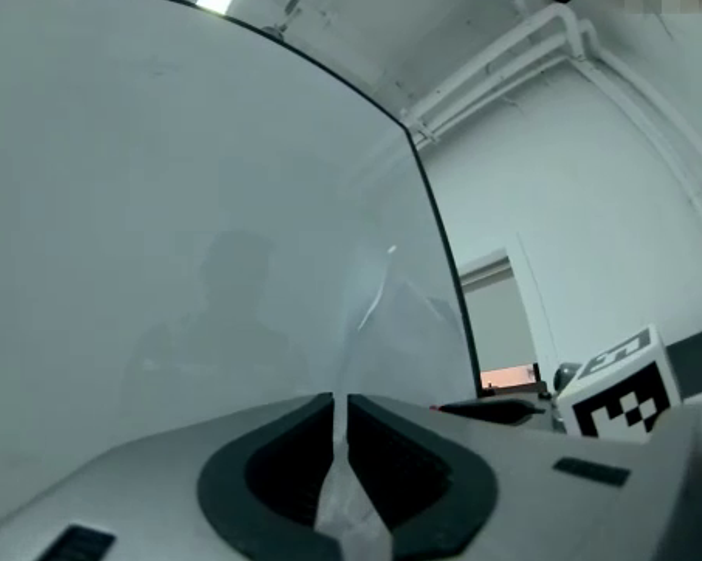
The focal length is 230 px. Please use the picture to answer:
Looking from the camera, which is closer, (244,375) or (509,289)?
(244,375)

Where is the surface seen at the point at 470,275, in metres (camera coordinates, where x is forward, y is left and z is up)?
(1.617, -0.875, 0.040)

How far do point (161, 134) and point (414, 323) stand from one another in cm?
28.5

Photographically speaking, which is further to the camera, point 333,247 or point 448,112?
point 448,112

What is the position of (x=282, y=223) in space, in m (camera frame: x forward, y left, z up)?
(0.177, 0.053, 0.045)

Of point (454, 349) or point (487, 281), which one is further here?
point (487, 281)

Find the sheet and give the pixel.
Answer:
[343,426]

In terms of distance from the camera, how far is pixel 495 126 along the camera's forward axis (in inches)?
58.07

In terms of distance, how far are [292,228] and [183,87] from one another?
7.16 inches

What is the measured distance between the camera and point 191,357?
0.349 feet

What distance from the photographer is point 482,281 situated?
1.594 m

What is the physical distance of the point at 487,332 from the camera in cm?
150.1

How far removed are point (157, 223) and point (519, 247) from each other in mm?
1611

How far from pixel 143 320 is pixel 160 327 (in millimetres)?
10

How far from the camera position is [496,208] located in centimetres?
141.1

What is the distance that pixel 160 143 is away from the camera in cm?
12.8

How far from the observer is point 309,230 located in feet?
0.629

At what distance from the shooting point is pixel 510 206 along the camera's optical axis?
1.331 m
